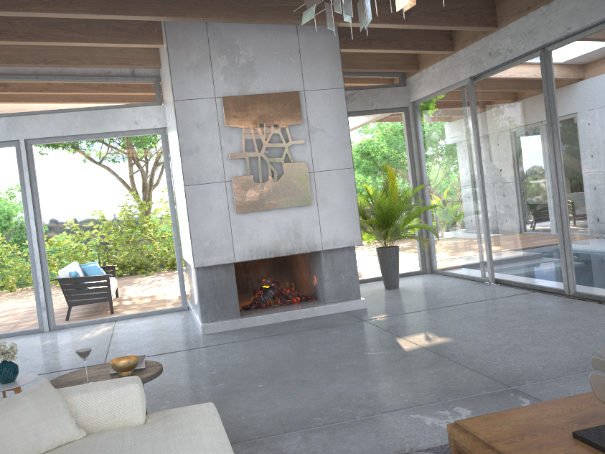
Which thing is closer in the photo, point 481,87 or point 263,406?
point 263,406

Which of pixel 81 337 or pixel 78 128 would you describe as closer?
pixel 81 337

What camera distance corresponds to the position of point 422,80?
9.60 meters

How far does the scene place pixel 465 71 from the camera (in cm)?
837

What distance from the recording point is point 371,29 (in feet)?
27.0

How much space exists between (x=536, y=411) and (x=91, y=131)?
7640 mm

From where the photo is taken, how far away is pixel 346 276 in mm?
7841

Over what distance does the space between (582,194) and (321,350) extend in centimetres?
323

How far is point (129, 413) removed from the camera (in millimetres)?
3428

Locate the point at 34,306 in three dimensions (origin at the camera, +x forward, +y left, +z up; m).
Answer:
(8.84, 3.74, -1.11)

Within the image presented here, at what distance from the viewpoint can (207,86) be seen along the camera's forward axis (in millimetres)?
7269

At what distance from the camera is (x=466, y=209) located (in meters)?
8.90

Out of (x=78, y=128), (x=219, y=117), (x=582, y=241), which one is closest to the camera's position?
(x=582, y=241)

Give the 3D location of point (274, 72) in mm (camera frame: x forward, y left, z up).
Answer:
(7457, 329, 1808)

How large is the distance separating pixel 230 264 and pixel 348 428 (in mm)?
3904

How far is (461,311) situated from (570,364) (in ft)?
7.68

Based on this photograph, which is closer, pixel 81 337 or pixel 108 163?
pixel 81 337

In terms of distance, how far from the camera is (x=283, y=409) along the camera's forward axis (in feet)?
14.2

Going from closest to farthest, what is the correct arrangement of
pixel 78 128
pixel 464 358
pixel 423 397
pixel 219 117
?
pixel 423 397
pixel 464 358
pixel 219 117
pixel 78 128

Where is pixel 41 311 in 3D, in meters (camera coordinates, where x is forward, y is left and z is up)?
(8.82, 3.62, -1.17)

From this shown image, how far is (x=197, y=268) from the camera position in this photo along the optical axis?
7.39 metres

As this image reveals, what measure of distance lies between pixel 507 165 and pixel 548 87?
1.25 meters

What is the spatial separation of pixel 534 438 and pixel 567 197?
4.96 metres
